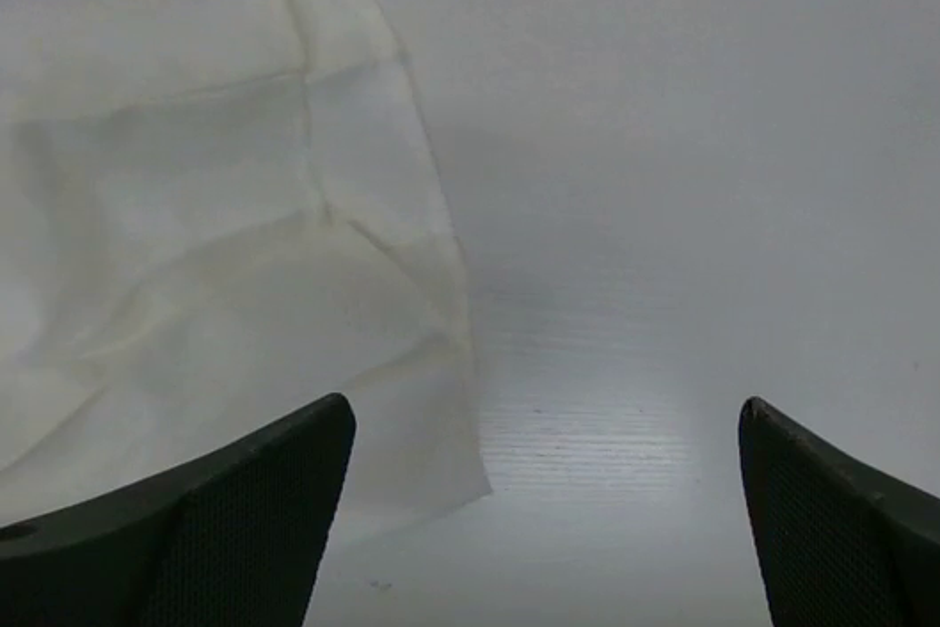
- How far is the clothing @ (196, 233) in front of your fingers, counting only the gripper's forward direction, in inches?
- 3.8 in
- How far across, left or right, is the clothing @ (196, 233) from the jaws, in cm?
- left: 12.5 cm
